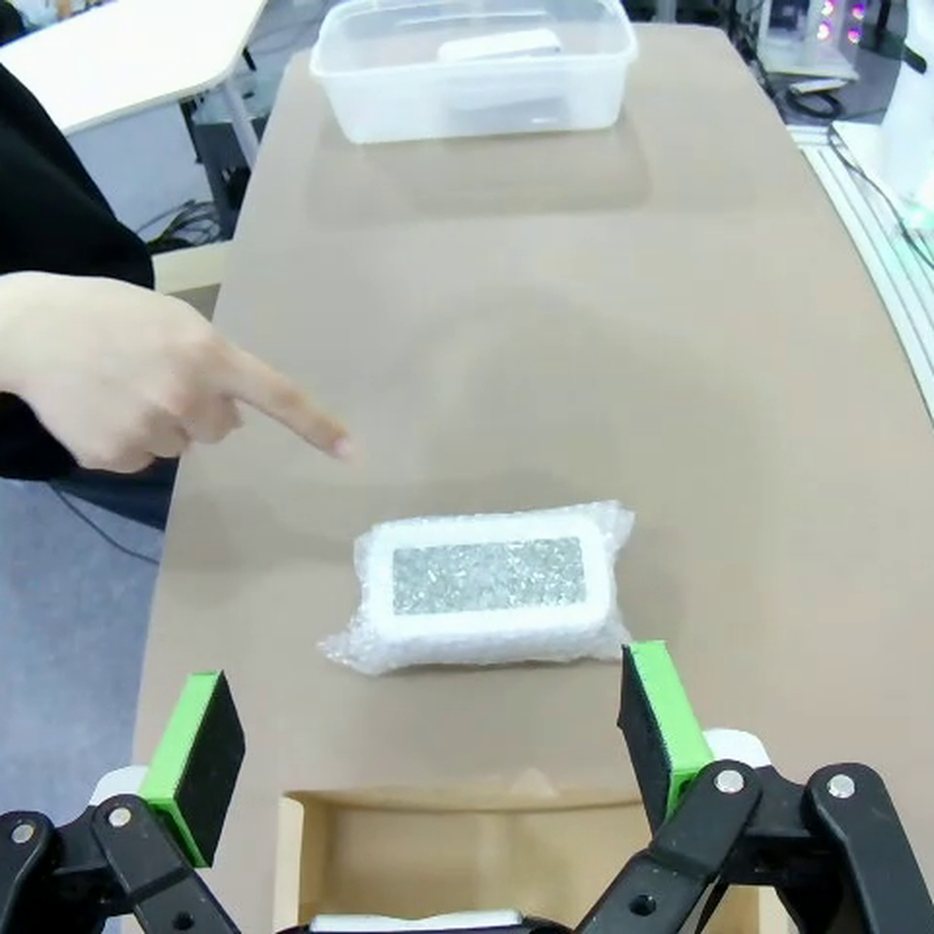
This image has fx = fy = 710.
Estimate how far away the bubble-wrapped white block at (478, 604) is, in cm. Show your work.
Real size ≈ 8.7 cm
Edges: (473, 517), (483, 664)
Apparent size = √((483 − 473)² + (664 − 517)²) = 147 px
Depth = focal length × real size ÷ apparent size = 710 × 8.7 ÷ 147 = 42.0 cm
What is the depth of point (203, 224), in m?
2.125
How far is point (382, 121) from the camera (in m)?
0.667
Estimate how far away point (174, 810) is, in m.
0.106
